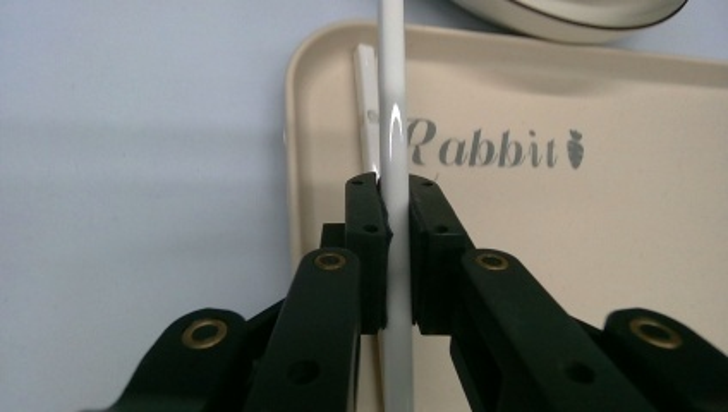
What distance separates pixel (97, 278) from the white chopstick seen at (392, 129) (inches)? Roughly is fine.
about 4 in
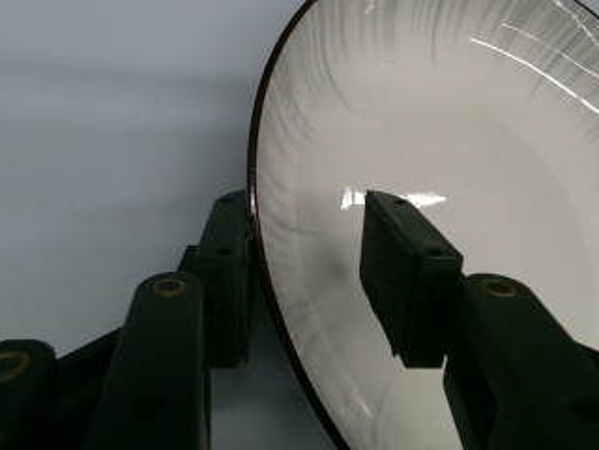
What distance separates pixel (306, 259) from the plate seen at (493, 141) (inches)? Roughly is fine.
about 4 in
